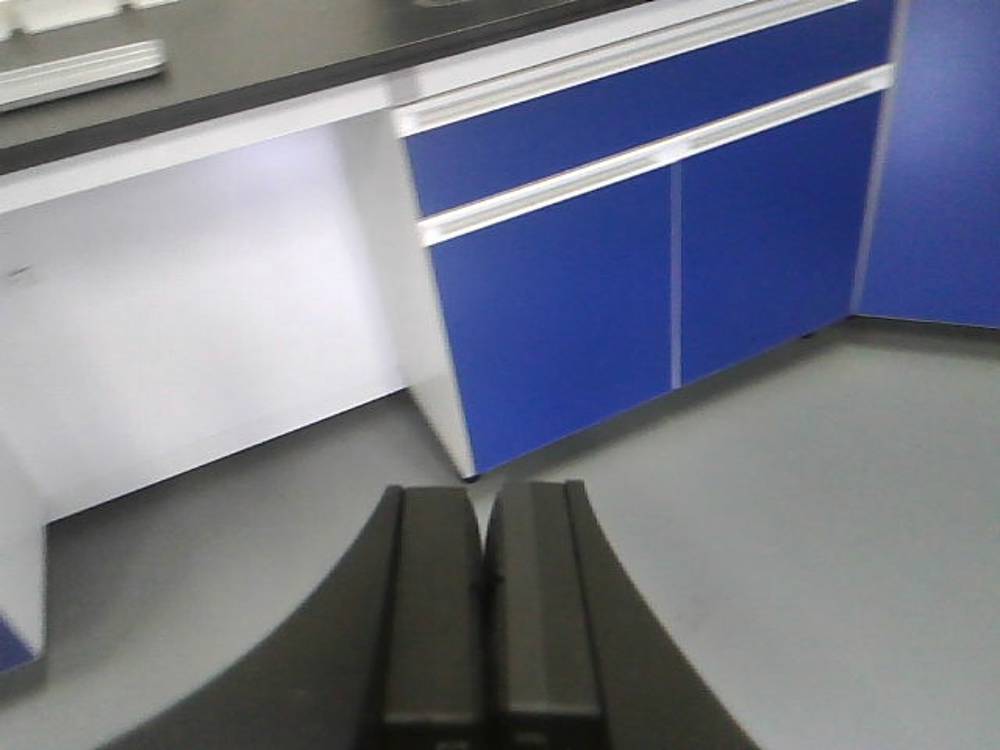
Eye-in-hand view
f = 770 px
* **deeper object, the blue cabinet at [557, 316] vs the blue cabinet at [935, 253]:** blue cabinet at [935, 253]
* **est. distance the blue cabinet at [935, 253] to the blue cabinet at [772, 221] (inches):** 12.4
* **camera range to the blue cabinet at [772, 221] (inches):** 47.7
